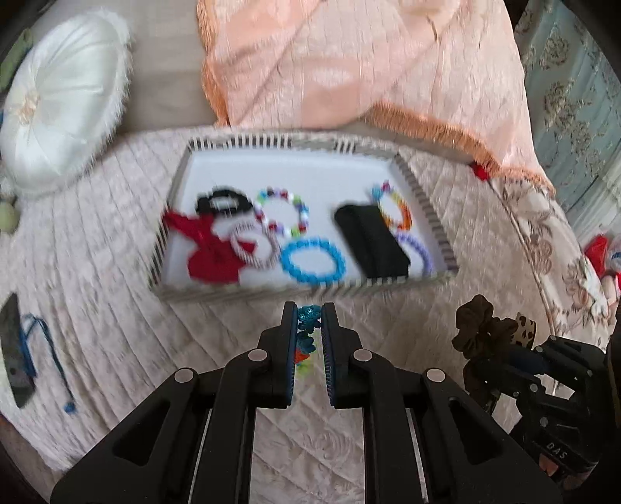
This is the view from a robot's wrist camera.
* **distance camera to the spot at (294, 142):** 12.8 inches
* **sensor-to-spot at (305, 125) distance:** 15.3 inches
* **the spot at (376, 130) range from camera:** 16.6 inches
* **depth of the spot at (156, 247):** 7.7 inches
